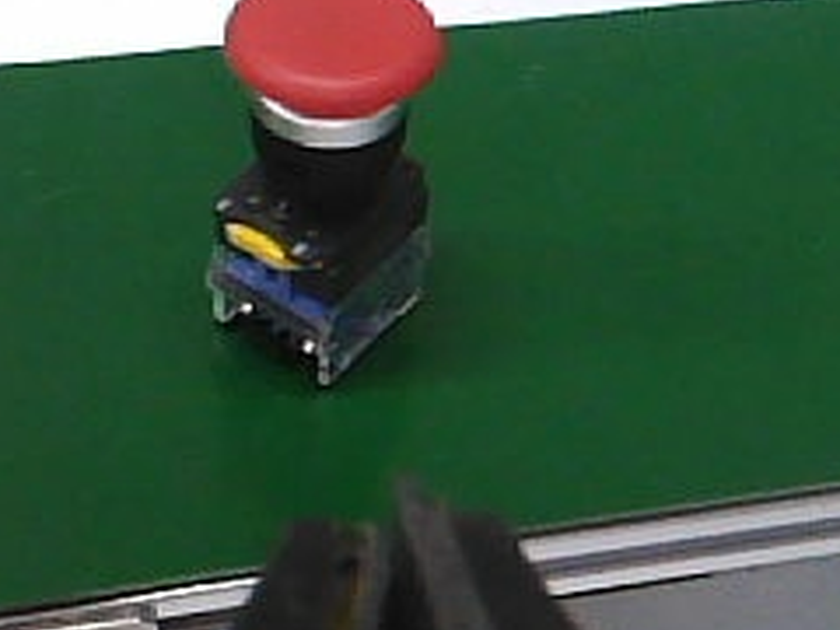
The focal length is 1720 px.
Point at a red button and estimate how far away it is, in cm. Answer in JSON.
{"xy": [327, 36], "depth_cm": 30.3}
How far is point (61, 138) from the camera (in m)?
0.389
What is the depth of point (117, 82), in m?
0.404
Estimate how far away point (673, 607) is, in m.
0.349
